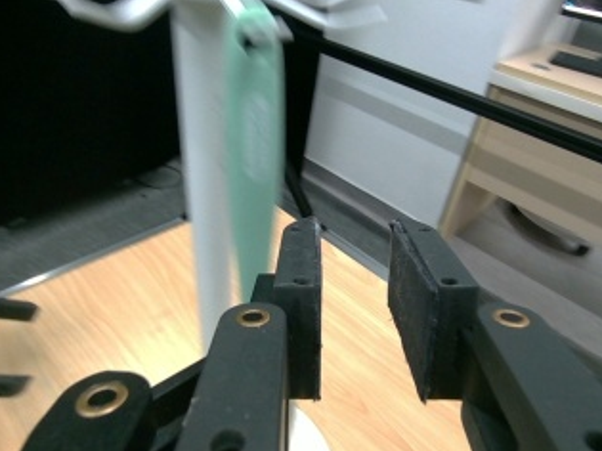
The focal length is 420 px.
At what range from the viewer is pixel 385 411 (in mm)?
466

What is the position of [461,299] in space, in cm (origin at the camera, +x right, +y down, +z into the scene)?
(2.9, 1.3, 7.3)

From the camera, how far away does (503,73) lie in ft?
4.067

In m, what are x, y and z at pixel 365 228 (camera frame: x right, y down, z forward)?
(0.279, 0.012, 1.770)

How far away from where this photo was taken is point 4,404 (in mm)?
438

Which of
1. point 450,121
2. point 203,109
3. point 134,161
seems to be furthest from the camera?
point 134,161

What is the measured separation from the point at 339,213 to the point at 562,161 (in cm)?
88.7

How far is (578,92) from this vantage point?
3.722 feet

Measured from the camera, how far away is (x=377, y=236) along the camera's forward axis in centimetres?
173.7

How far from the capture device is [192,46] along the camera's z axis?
0.142 m

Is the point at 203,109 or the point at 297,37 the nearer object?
the point at 203,109

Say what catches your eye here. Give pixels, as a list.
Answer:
- spatula (255, 151)

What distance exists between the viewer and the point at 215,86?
0.151 metres

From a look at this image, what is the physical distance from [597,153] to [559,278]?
2.999 feet

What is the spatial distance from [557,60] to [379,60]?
63.6cm

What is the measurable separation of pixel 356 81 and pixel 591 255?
1.287m

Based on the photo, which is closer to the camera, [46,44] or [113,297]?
[113,297]

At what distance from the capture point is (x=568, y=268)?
1677 mm
